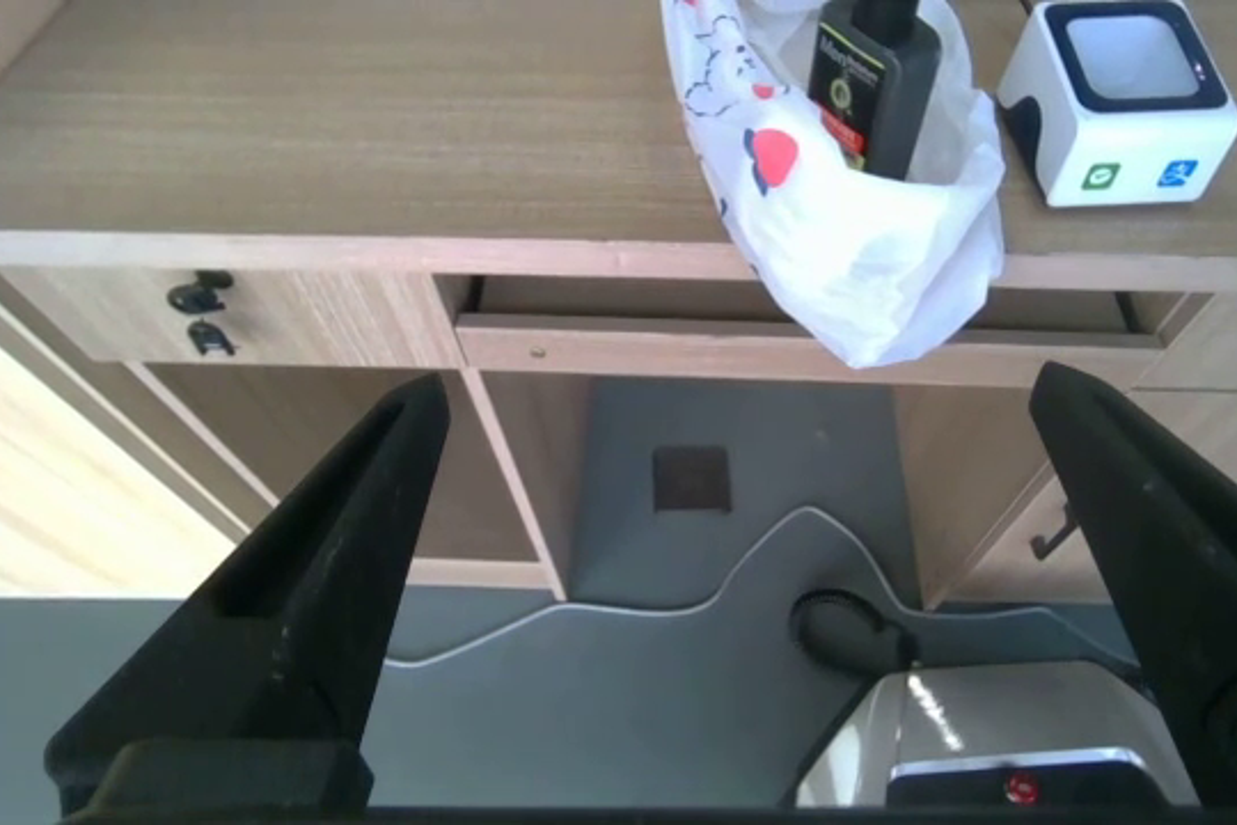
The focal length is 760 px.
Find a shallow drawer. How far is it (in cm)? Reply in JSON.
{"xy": [303, 319], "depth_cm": 51.6}
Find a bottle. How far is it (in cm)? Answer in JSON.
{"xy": [878, 46], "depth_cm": 36.8}
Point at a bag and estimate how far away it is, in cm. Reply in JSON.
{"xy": [873, 250], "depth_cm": 33.3}
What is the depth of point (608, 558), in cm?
105.1
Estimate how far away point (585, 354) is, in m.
0.54
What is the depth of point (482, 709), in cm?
94.9
